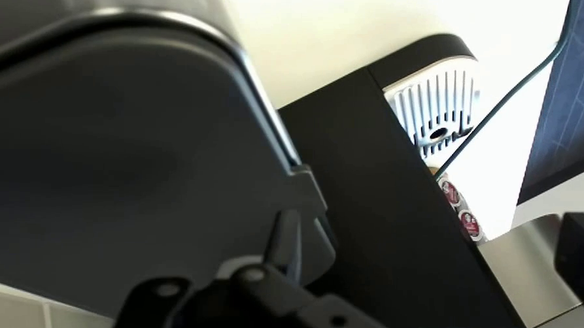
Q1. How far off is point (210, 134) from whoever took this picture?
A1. 15.5 cm.

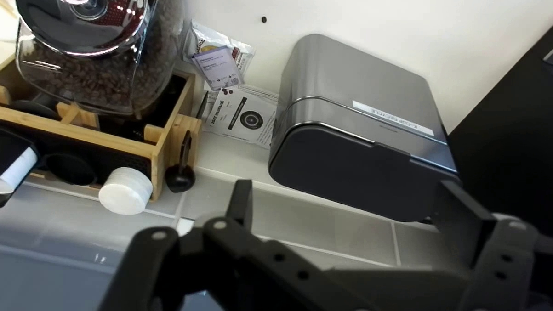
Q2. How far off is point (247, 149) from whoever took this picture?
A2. 67.5 cm.

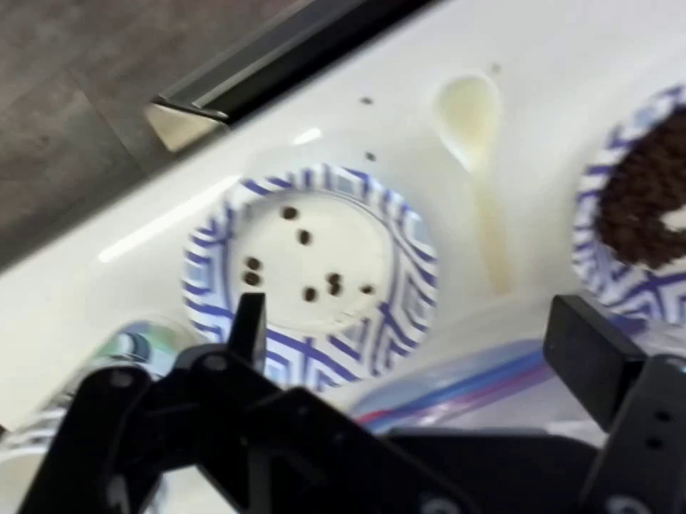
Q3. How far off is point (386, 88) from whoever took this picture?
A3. 30.6 cm.

